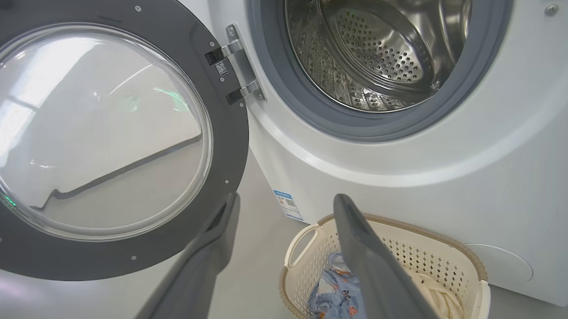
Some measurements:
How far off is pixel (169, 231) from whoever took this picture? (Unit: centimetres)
43.8
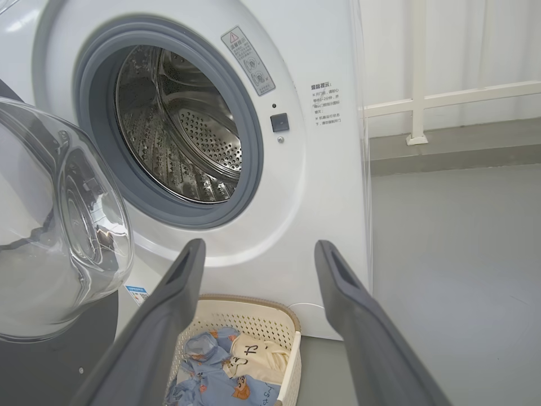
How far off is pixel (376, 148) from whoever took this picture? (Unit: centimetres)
118.5
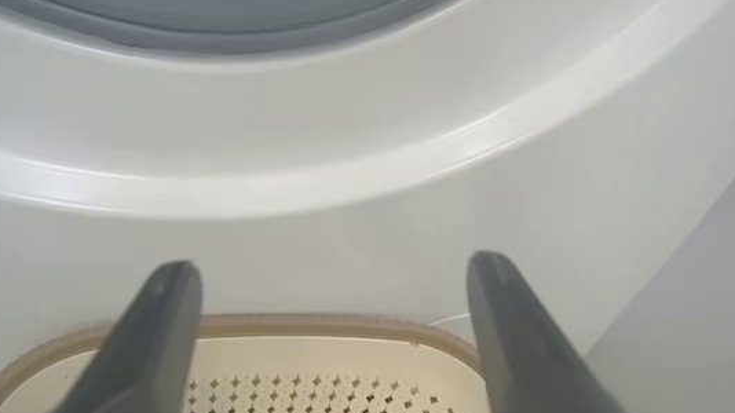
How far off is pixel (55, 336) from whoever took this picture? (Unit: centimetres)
35.9
